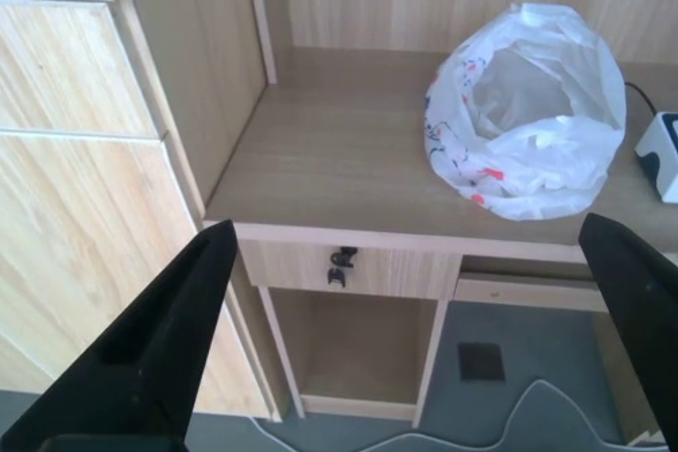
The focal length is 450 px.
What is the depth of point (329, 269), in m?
0.597
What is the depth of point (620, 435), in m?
1.040
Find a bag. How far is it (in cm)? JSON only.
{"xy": [525, 100], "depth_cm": 67.6}
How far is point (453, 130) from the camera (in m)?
0.537
